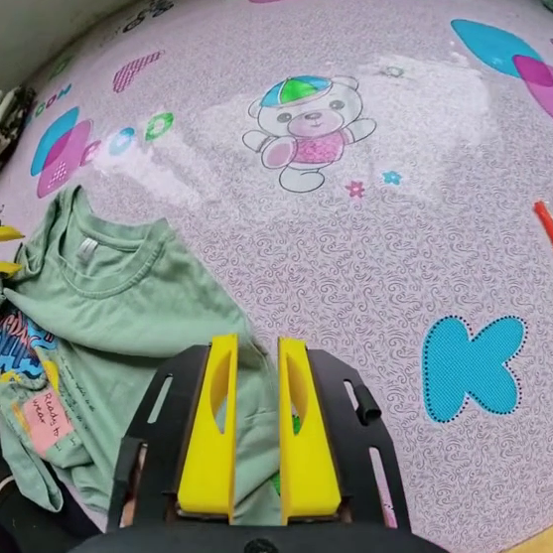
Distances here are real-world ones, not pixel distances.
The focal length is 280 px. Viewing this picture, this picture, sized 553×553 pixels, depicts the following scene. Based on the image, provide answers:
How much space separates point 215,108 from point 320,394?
1.148ft

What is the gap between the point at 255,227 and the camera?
0.263 m

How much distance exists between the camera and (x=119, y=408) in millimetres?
260

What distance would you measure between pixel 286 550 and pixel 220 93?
0.410 m

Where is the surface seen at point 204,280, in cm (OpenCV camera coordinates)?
(-6.9, 0.2, 26.4)

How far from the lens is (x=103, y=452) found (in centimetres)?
25.4

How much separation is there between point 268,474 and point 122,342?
207 mm

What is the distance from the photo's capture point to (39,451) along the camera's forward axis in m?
0.216

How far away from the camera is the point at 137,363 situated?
266mm

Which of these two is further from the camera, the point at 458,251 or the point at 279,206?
the point at 279,206

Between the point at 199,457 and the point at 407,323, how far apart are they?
19.9cm

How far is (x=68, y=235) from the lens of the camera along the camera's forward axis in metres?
0.342

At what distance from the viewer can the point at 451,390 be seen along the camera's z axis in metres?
0.190

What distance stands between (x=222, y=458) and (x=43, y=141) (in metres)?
0.730

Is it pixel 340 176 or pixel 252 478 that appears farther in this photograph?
pixel 340 176

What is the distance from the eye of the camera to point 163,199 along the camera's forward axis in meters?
0.302

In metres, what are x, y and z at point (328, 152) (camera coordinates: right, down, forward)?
(0.050, -0.122, 0.263)

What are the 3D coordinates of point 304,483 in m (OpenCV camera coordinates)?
(0.007, 0.049, 0.054)

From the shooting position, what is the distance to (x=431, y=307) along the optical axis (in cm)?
21.0

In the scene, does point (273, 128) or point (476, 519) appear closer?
point (476, 519)

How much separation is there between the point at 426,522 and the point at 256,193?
0.349 metres
